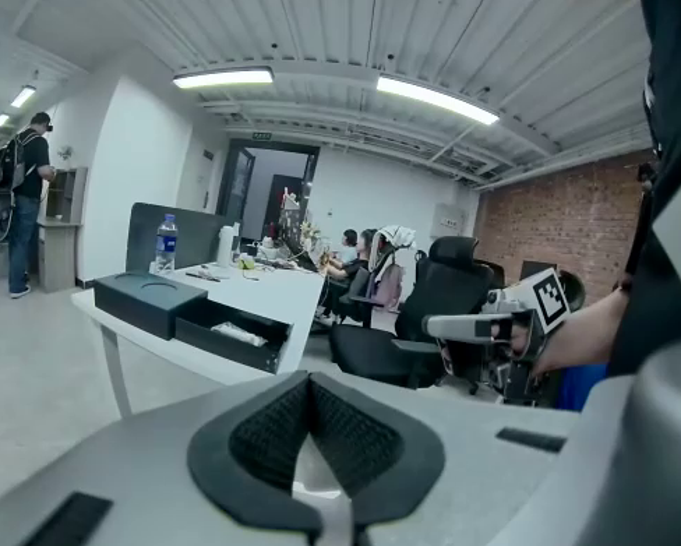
how far away is the surface at [494, 236] from the camera in this shot
No need to be exact.
Its depth is about 3.1 metres.
I'd like the distance from the camera to the surface at [117, 236]. No need to be exact.
It's 1.6 metres away.
How far from the camera would you say the surface at [246, 231] is? No need to be exact.
It's about 3.9 metres away.
Pick the nearer of the surface at [343, 123] and the surface at [235, 168].
The surface at [343, 123], I think.
